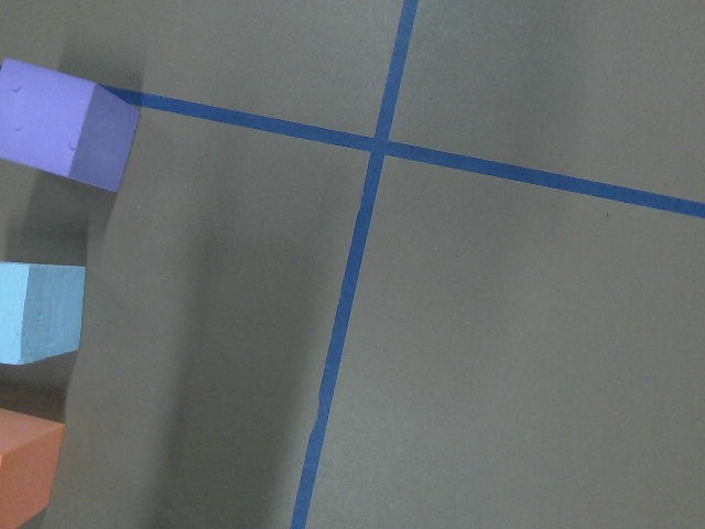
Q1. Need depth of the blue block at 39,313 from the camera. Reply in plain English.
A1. Estimated at 32.2 centimetres.

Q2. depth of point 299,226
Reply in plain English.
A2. 36.3 centimetres, roughly.

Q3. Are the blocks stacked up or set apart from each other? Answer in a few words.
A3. Set apart, not stacked

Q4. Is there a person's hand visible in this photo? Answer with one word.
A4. No

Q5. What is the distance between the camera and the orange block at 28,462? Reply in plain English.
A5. Estimated at 32.8 centimetres.

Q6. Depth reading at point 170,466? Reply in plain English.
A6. Roughly 36.1 centimetres.

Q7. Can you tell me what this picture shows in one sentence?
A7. A grey surface marked with two crossing blue lines, with a purple, a light blue and an orange block along the left edge.

